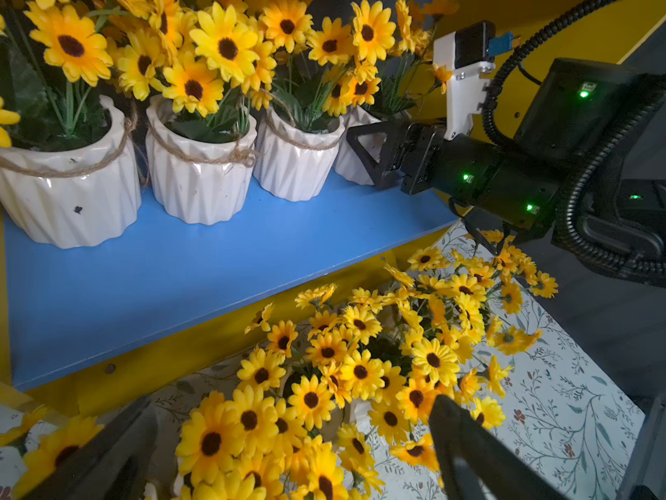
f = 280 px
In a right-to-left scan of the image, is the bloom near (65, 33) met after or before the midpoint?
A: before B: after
B
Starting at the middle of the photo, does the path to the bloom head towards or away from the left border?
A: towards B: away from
A
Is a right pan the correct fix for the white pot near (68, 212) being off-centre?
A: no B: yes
A
